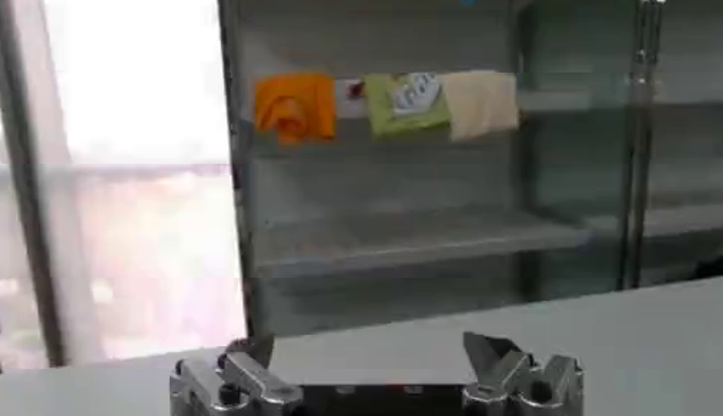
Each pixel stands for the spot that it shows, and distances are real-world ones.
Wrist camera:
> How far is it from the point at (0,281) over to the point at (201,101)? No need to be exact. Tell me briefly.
Around 3 ft, point to point.
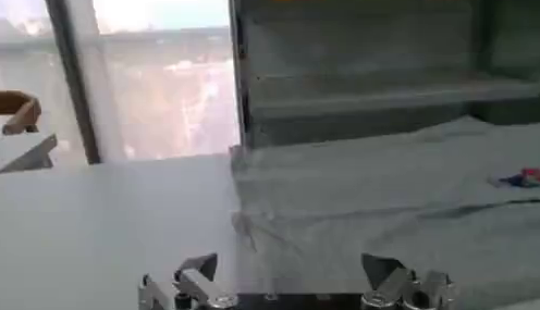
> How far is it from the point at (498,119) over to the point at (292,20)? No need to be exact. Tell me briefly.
Around 3 ft, point to point.
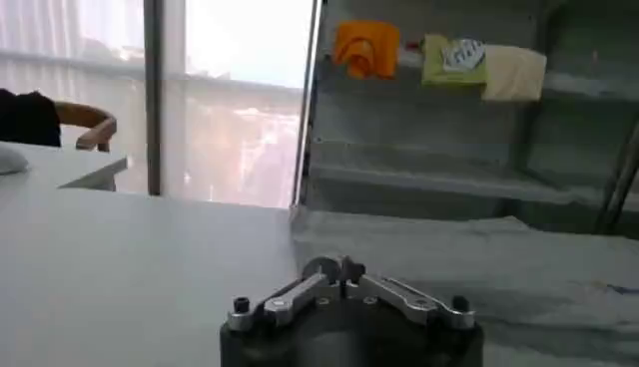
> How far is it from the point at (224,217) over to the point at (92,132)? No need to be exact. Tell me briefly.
Around 3 ft, point to point.
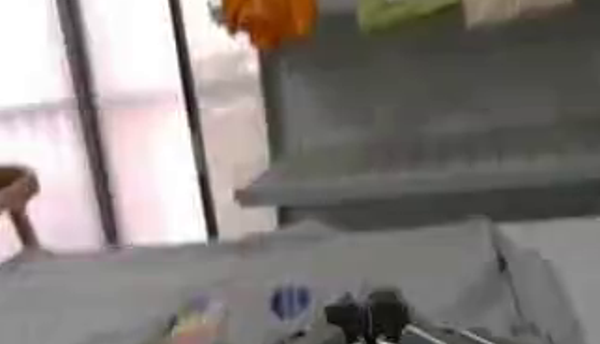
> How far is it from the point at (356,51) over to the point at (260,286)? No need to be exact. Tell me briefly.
Around 3 ft, point to point.
